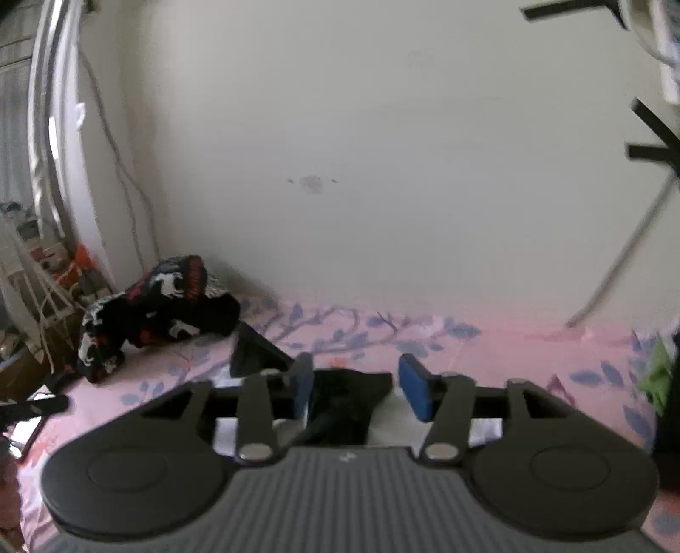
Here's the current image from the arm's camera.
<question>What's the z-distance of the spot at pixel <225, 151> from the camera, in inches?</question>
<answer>~19.0 inches.</answer>
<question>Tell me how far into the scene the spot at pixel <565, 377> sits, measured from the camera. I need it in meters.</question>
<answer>~0.284 meters.</answer>
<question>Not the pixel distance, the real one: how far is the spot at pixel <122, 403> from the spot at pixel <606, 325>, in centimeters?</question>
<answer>~65.5 centimeters.</answer>
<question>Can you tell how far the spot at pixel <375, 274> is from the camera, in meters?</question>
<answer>~0.437 meters.</answer>
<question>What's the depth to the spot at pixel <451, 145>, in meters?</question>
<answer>~0.310 meters.</answer>
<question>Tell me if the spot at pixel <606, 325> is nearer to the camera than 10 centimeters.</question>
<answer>Nope.</answer>
